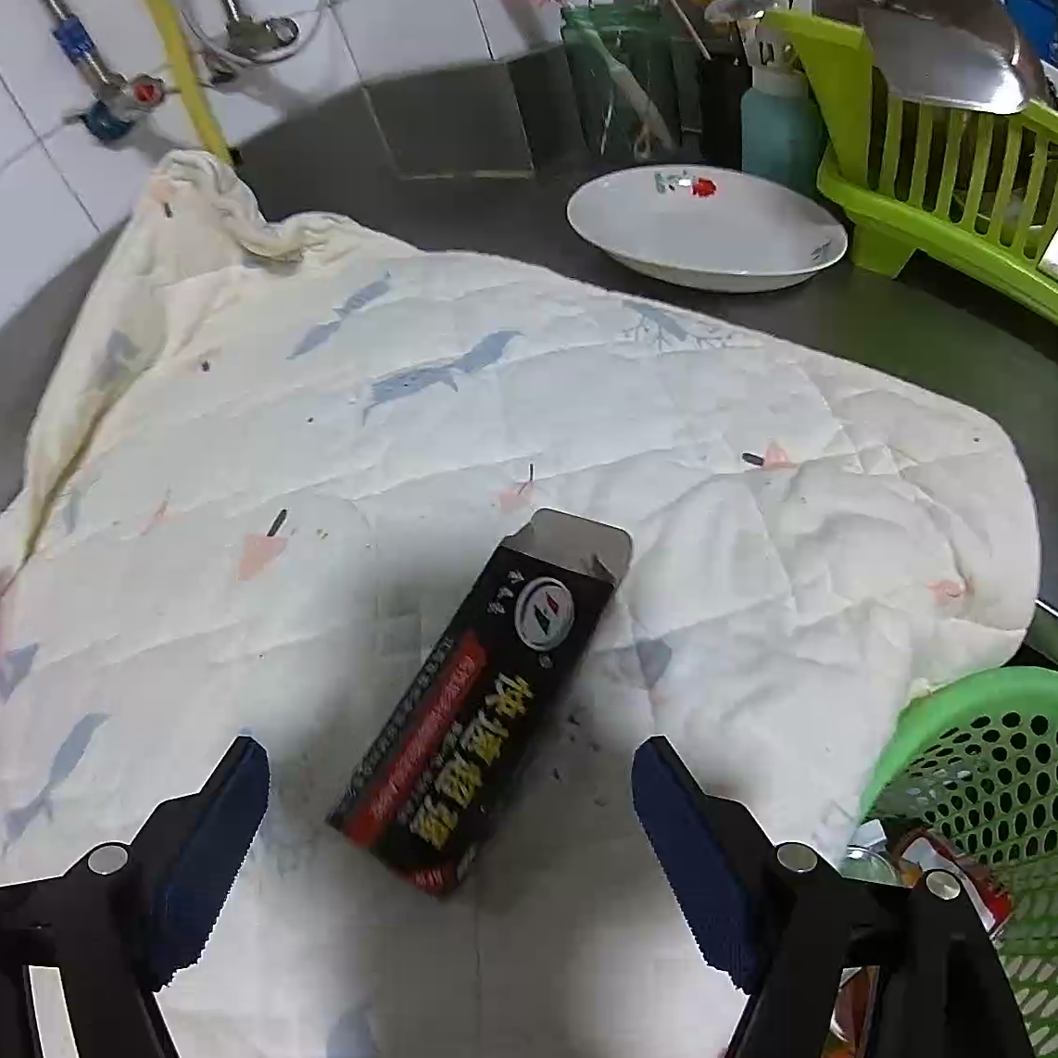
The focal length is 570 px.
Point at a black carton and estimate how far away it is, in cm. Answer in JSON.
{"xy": [480, 708], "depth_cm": 16.4}
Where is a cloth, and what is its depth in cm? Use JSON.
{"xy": [540, 411], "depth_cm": 24.2}
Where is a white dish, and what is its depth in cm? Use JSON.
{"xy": [707, 221], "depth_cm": 30.5}
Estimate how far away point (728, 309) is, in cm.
26.2
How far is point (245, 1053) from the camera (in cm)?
14.3
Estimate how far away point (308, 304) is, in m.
0.35
